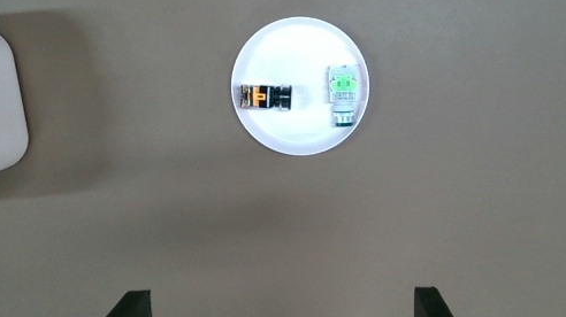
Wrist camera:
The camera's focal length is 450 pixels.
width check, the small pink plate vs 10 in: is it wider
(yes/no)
No

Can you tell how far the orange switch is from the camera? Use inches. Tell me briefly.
The distance between the lens and the orange switch is 22.8 in.

